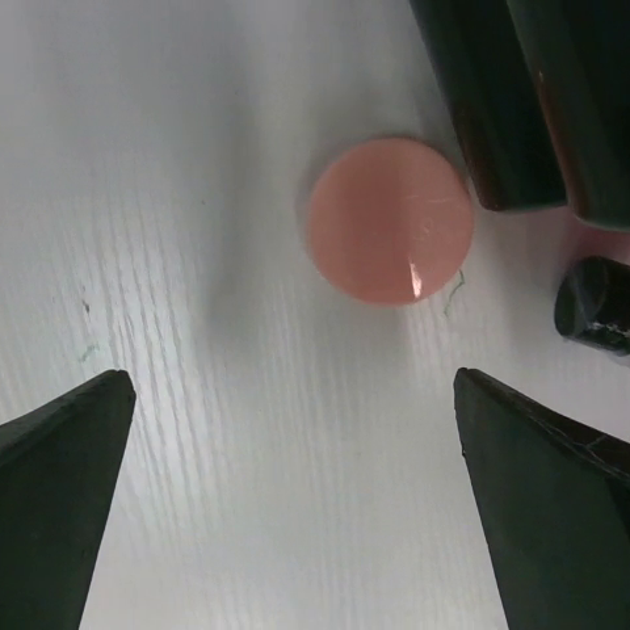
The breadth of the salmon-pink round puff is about 5 centimeters.
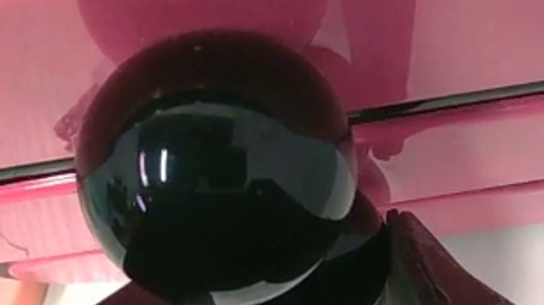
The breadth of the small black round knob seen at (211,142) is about 3 centimeters.
